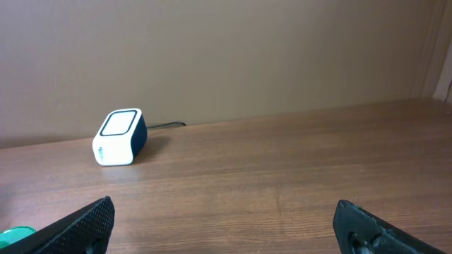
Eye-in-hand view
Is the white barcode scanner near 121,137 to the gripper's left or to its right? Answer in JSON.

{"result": "left"}

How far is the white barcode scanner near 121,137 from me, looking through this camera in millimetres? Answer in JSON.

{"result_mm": 482}

